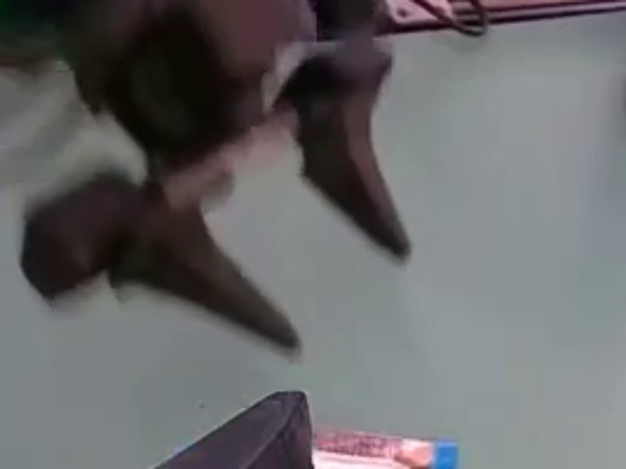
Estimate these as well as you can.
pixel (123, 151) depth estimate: 55 cm
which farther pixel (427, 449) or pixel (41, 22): pixel (427, 449)
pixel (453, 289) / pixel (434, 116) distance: 16 cm
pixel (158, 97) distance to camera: 32 cm
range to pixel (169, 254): 31 cm
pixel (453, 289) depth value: 48 cm
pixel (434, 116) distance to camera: 58 cm
